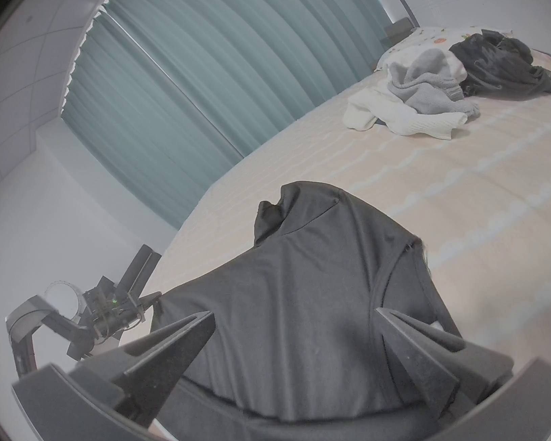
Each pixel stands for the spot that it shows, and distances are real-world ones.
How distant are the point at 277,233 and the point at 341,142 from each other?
11.16 inches

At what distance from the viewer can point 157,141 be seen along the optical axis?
1615mm

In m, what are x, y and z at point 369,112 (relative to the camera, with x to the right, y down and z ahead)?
(0.210, -0.250, 0.332)

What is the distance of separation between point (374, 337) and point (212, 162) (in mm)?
1940

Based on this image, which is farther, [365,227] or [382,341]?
[365,227]

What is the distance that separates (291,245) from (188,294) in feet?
0.994

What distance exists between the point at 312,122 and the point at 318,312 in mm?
836

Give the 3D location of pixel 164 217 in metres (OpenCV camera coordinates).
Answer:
(-1.686, -0.049, 2.439)

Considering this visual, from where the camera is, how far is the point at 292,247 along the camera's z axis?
0.255 m

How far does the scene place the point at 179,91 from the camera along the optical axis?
4.218 feet

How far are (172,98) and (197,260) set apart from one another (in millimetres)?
1668

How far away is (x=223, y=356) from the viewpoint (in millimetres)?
197

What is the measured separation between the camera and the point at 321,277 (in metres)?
0.189

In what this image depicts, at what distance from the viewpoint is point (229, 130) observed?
5.002ft

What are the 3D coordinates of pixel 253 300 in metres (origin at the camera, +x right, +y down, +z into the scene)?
(-0.032, 0.112, 0.233)

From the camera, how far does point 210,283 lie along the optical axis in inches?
13.74

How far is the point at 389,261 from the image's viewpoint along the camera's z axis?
0.478 ft

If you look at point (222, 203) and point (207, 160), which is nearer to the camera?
point (222, 203)

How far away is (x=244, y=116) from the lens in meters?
1.422

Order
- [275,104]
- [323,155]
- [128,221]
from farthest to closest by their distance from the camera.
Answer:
[128,221]
[275,104]
[323,155]

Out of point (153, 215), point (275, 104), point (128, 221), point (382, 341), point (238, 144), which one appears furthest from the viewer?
point (153, 215)

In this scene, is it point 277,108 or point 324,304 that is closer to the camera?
point 324,304

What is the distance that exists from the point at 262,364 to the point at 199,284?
0.905ft
